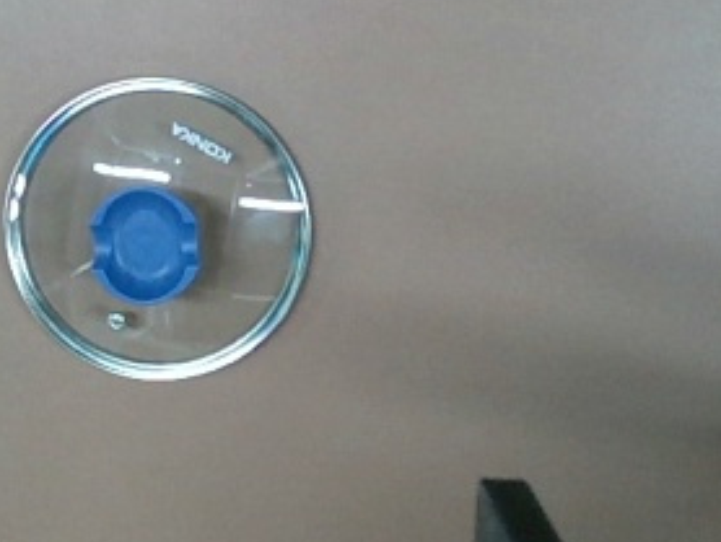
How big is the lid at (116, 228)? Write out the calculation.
Real span ≈ 17.3 cm
Edge pixels: (6, 228), (309, 228)
Span in the image = 309 − 6 = 303 px
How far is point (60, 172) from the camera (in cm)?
57.2
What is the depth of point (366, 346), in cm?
57.4
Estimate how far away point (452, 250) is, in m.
0.565
